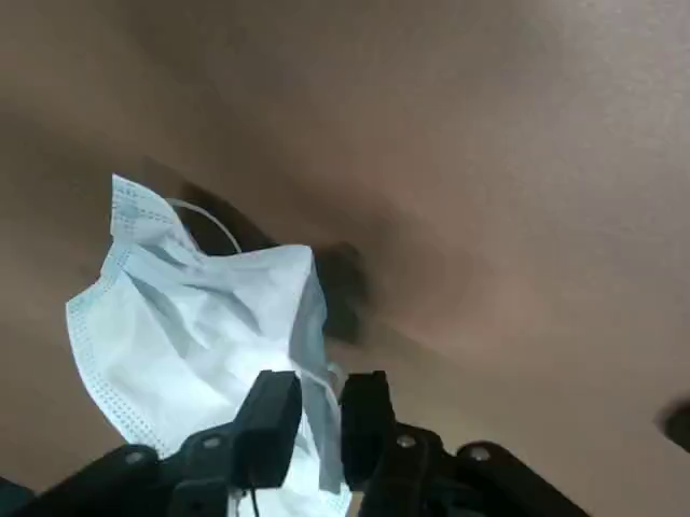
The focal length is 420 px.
Question: From the camera, how far is the spot at [601, 383] (centimetres)?
Answer: 17.7

Question: which of the spot at [490, 96] and the spot at [578, 375] does the camera see from farther away
Answer: spot at [578, 375]

Question: Say the depth of the spot at [56, 251]. Use centimetres.
Answer: 21.3

